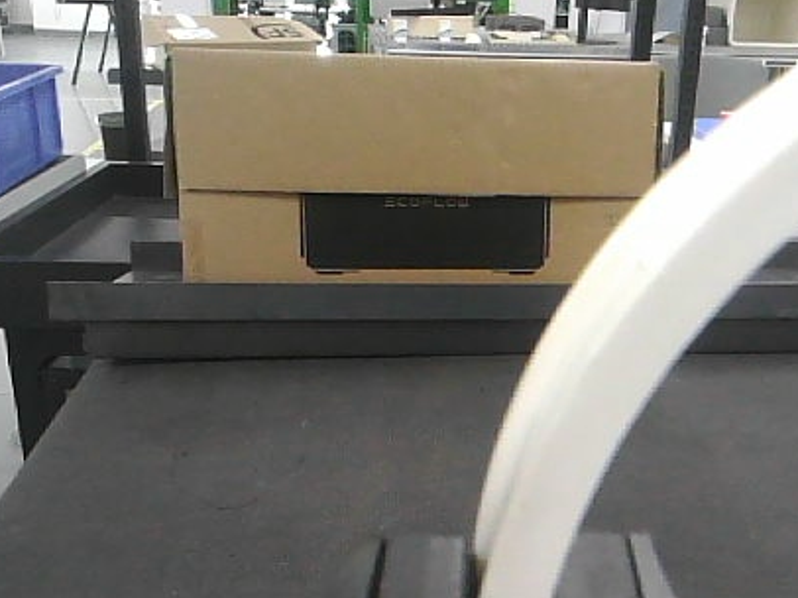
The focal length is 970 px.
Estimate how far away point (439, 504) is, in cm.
72.1
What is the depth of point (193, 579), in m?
0.629
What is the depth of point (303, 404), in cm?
86.6
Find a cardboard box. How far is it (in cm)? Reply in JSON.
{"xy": [380, 170], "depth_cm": 92.2}
